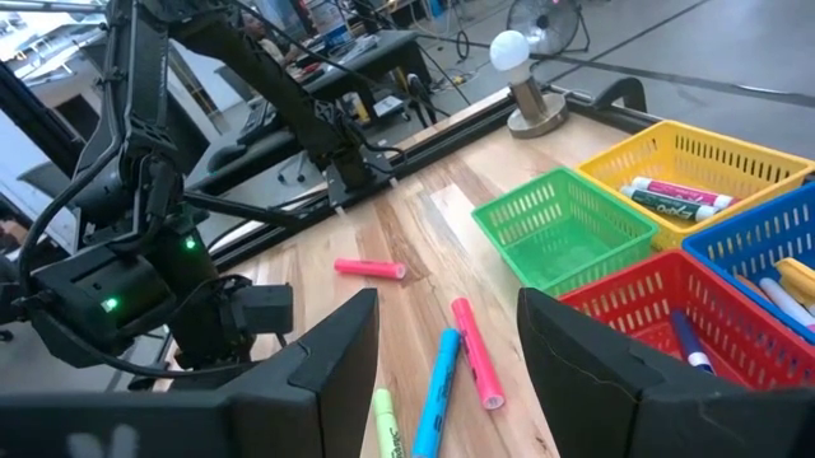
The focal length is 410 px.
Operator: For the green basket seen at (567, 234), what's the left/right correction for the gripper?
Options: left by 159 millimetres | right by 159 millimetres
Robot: right by 159 millimetres
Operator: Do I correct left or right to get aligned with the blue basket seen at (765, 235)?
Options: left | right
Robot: right
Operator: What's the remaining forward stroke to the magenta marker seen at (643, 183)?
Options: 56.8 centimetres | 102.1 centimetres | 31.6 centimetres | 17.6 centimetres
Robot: 31.6 centimetres
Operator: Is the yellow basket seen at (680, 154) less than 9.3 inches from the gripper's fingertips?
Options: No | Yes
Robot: No
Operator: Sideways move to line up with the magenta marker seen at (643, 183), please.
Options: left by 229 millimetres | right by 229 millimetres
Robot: right by 229 millimetres
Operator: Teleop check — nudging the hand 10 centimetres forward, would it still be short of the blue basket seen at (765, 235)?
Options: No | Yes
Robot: Yes
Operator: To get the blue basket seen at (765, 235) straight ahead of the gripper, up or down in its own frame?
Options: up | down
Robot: down
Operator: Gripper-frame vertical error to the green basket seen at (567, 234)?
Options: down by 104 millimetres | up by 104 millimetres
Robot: down by 104 millimetres
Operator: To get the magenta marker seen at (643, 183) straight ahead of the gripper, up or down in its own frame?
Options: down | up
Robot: down
